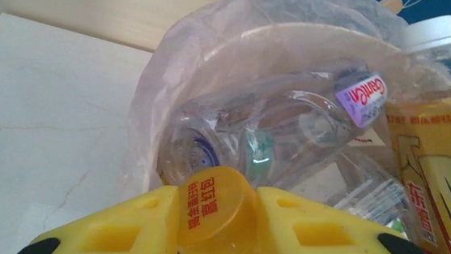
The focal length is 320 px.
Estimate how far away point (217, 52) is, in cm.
17.7
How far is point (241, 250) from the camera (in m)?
0.086
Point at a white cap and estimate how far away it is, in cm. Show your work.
Location: (438, 32)
Edge pixels: (427, 19), (433, 47)
Size in the image = sqrt((433 - 427)**2 + (47 - 19)**2) = 29 px
Actual size ~ 1.8 cm
Distance from the camera = focal length * actual size / size in the image = 320 * 1.8 / 29 = 19.9 cm
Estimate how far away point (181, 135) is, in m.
0.157
